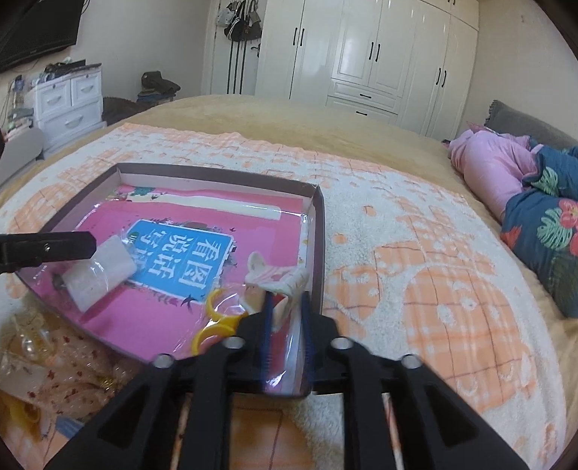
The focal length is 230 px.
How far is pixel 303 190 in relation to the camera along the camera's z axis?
10.69 inches

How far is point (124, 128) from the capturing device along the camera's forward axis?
52.8 centimetres

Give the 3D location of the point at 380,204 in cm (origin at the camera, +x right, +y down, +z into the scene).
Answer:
(13.7, -4.6, 32.8)

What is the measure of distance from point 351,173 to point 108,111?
1699 mm

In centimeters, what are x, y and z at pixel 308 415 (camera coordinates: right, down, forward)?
(1.3, 11.5, 11.4)

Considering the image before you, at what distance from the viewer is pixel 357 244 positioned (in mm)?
248

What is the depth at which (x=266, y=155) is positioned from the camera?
0.405 meters

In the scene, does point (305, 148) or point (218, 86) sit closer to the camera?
point (305, 148)

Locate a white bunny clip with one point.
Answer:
[277,276]

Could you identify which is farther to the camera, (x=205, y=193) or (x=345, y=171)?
(x=345, y=171)

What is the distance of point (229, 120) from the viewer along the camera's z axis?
64.9 centimetres

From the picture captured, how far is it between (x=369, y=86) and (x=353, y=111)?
34.0 centimetres

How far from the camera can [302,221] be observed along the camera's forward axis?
270 millimetres

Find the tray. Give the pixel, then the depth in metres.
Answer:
[319, 239], 0.205 metres

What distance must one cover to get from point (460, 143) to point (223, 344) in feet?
3.581

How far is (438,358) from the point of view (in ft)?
0.481

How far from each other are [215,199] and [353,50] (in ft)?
8.222

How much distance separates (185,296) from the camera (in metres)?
0.172
